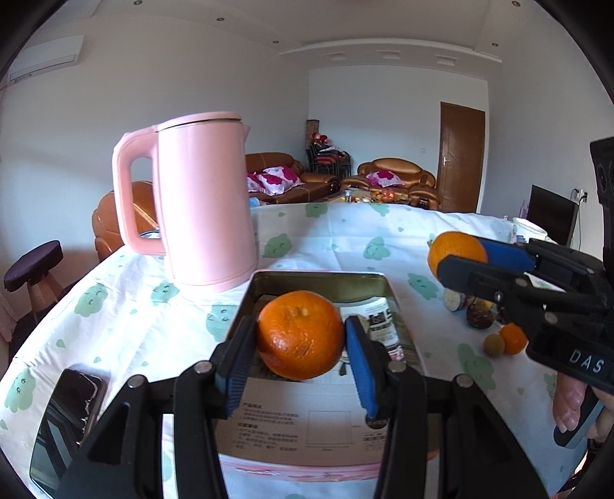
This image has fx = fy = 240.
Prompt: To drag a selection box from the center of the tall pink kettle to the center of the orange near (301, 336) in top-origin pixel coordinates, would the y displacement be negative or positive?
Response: positive

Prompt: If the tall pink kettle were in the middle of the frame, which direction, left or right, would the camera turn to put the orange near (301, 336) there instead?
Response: right

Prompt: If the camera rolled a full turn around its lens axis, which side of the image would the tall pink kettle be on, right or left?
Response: left

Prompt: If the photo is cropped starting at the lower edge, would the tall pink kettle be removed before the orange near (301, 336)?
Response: no

